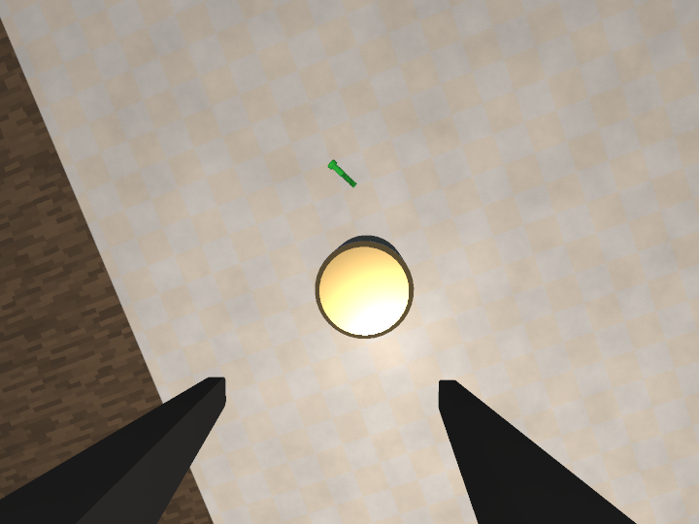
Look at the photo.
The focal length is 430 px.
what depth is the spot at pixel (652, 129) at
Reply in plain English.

It's about 15.7 inches away.

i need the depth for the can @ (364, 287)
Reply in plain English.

Around 12.5 inches.

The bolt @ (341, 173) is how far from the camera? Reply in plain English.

16.2 inches or so.

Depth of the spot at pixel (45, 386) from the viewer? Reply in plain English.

I'd say 48.5 inches.

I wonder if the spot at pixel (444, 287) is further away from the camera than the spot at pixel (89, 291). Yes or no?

no

